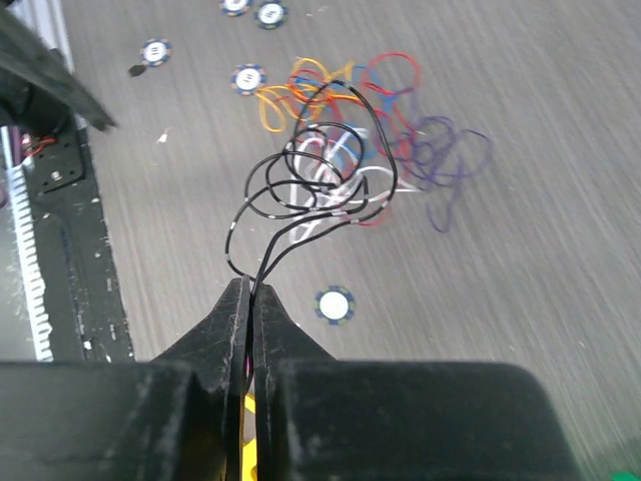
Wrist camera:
The estimated width of the poker chip at (336, 300) is 4.1 centimetres.
The z-distance from the camera to the small round chip at (155, 52) is 55.8 centimetres.
The poker chip at (336, 300) sits 44.7 centimetres from the camera.
Taking depth into account, the poker chip at (336, 300) and the small round chip at (155, 52) are 38.8 centimetres apart.
